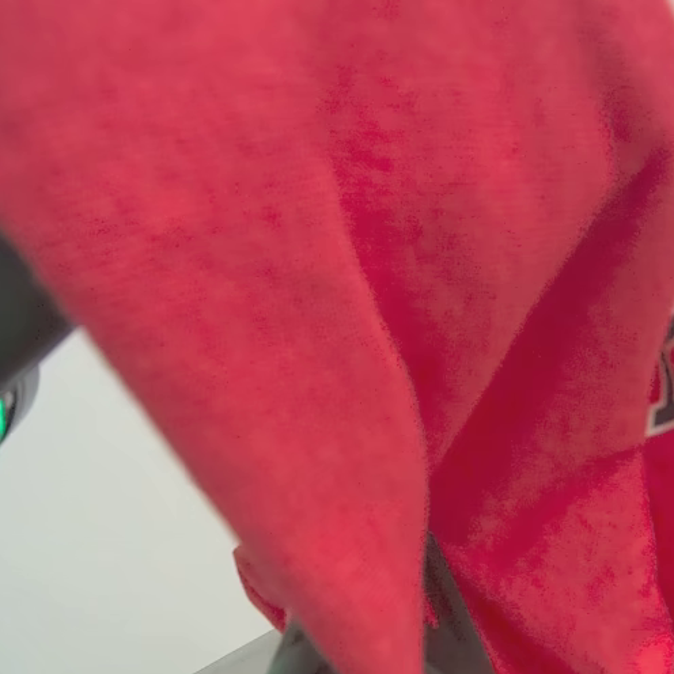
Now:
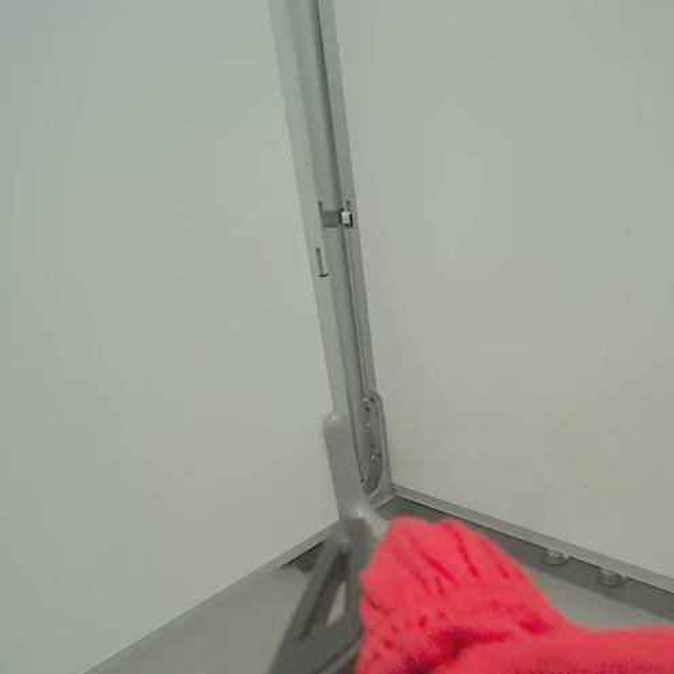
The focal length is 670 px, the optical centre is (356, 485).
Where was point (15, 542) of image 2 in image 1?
[112, 541]
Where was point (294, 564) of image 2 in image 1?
hidden
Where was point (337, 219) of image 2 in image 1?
hidden
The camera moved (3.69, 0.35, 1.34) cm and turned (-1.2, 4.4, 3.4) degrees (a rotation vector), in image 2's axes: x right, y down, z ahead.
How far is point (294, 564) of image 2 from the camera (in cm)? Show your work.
Match in image 1: hidden, so can't triangulate
Depth ≈ 106.2 cm
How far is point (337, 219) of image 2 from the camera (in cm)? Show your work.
Match in image 1: hidden, so can't triangulate
Depth ≈ 88.8 cm
